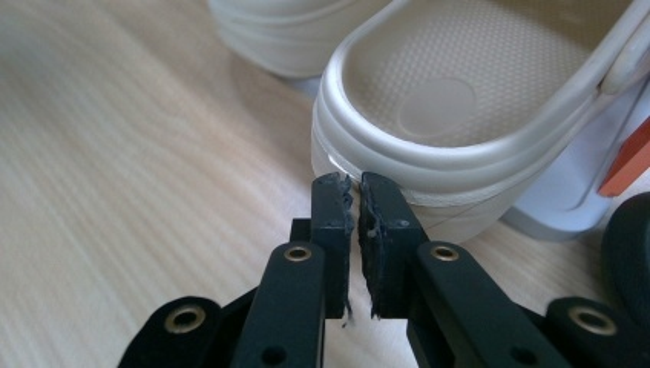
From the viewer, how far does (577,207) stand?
0.472 feet

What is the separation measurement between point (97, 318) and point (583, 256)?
0.208 m

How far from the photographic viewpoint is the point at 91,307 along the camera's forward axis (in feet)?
0.454

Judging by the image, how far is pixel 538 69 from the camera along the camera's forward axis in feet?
0.354

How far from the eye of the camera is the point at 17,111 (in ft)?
0.640

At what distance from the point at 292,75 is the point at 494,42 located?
0.319 ft

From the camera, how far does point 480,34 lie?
0.132 m

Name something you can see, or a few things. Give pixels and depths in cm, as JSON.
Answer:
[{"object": "cream clog", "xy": [474, 115], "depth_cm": 10.6}]

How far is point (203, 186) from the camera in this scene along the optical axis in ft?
0.546

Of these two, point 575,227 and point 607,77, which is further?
point 575,227

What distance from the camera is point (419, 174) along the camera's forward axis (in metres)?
0.082

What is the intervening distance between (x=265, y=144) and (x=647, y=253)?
16.6 centimetres

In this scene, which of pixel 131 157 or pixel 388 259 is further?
pixel 131 157

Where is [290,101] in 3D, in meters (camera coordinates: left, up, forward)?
(0.020, 0.047, 0.193)

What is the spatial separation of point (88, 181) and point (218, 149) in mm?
67

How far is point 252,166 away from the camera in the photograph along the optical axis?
0.563 feet

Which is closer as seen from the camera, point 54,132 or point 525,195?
point 525,195

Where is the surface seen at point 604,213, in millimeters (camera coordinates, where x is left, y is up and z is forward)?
(-121, -13, 142)
